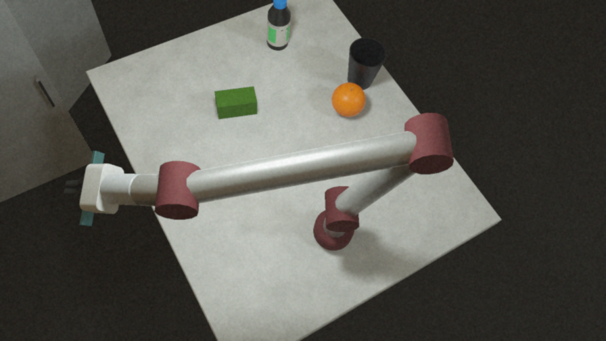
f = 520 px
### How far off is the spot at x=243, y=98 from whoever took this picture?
Its depth is about 1130 mm.

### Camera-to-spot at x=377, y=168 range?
Looks like 729 mm.

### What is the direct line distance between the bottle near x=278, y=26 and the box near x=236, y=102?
Best guess: 211 mm.

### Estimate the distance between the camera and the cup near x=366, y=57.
It's roughly 1214 mm from the lens.

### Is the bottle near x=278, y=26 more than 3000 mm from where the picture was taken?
no

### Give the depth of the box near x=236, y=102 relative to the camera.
Depth: 1124 mm.

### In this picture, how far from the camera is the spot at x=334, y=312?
Somewhere near 989 mm.

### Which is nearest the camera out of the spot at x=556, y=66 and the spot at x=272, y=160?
I'd say the spot at x=272, y=160.

